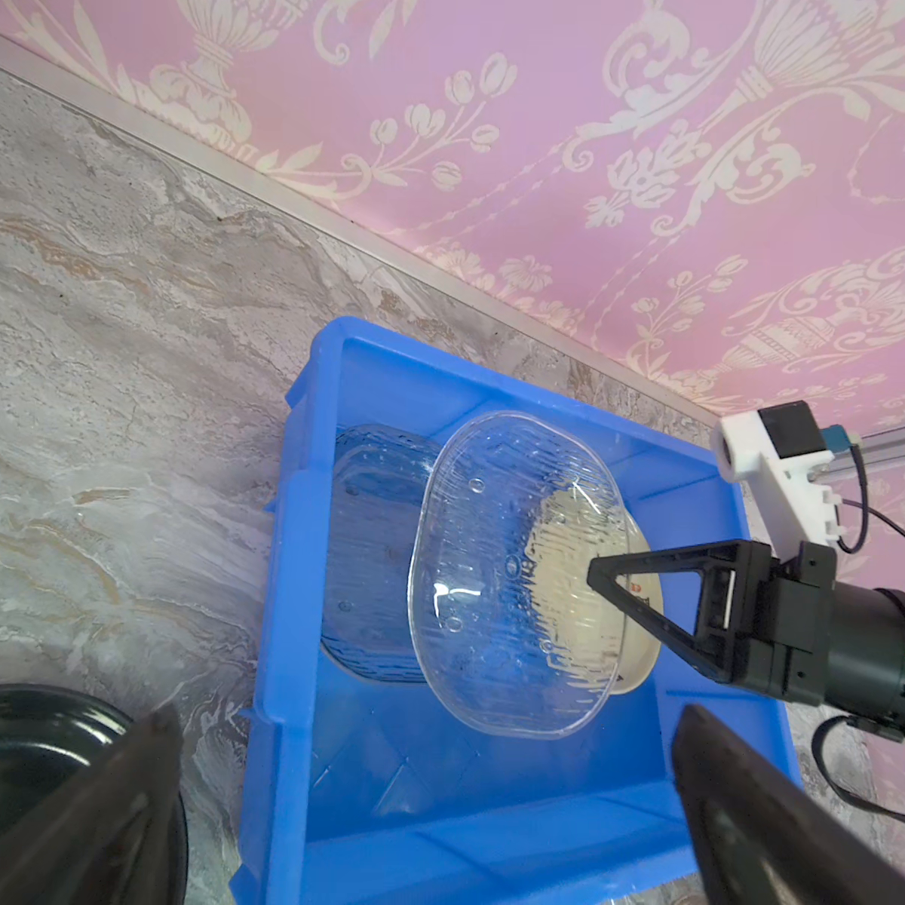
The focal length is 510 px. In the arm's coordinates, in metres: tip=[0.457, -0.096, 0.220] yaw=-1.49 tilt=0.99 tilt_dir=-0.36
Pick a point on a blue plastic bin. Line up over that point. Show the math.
Blue plastic bin: at (404, 808)
Going straight down, the gripper lands at: (193, 695)
Gap right in the image ≈ 0.119 m
Gap up in the image ≈ -0.058 m
Image right, in the arm's axes = (cos(yaw), sin(yaw)) = (cos(-1.49), sin(-1.49)) = (0.081, -0.997)
Image up, in the arm's axes = (-sin(yaw), cos(yaw)) = (0.997, 0.081)
Move = gap right × image right + gap up × image up = 0.119 × (0.081, -0.997) + (-0.058) × (0.997, 0.081) = (-0.048, -0.123) m
Target = tip + move = (0.457, -0.096) + (-0.048, -0.123) = (0.409, -0.219) m
Distance to move = √((-0.048)² + (-0.123)²) = 0.132 m
Lined up before the move (within 0.02 m)? 0.132 ≥ 0.02, so no
